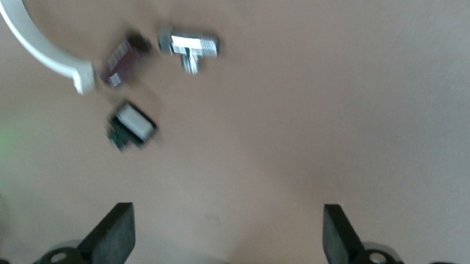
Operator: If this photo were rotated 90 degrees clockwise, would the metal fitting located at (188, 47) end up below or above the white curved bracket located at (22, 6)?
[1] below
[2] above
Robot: 1
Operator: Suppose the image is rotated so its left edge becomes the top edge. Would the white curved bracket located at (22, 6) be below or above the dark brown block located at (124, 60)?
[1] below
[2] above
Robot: 2
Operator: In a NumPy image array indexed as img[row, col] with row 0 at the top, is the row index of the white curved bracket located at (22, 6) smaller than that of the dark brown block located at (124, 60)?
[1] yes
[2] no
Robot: 1
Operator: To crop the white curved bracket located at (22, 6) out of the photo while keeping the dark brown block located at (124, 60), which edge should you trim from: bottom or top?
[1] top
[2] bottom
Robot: 1
